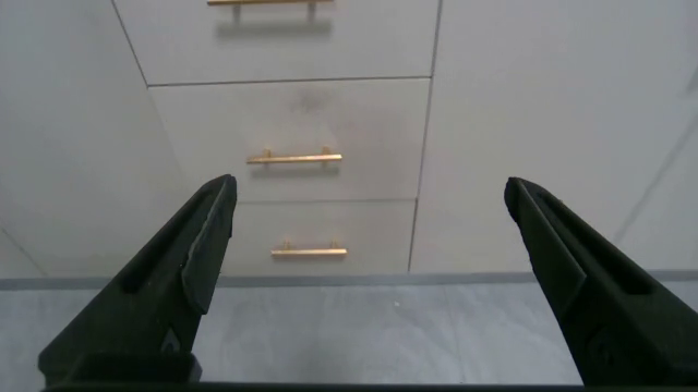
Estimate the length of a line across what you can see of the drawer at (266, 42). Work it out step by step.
Physical size ~ 39.6 cm
Endpoints: (131, 42), (433, 42)
Size in pixels = 433 - 131 = 302 px
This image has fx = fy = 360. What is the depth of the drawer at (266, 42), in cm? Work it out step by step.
Depth = focal length * physical size / size in pixels = 360 * 39.6 / 302 = 47.2 cm
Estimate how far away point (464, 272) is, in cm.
80.6
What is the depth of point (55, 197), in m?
0.65
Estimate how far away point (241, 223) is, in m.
0.69
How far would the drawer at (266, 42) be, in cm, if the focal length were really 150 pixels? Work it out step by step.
Depth = focal length * physical size / size in pixels = 150 * 39.6 / 302 = 19.7 cm
